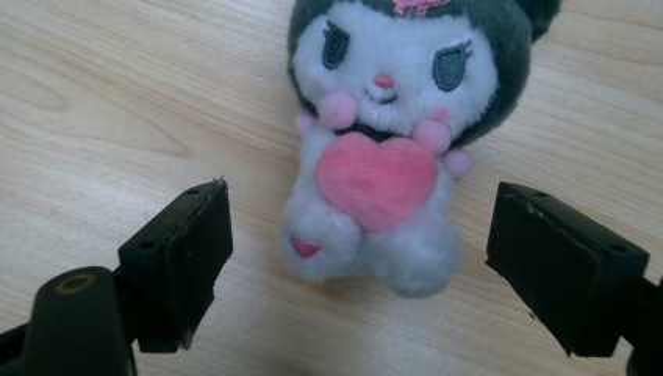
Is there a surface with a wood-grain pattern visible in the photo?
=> Yes, a light surface with a wood-grain pattern is visible.
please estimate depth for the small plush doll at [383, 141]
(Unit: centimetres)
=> I'd say 9.1 cm.
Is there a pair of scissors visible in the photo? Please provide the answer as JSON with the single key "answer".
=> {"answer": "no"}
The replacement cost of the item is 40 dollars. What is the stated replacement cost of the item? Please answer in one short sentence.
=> The stated replacement cost is 40 dollars.
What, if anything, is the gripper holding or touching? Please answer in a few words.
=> Nothing; the jaws are empty.
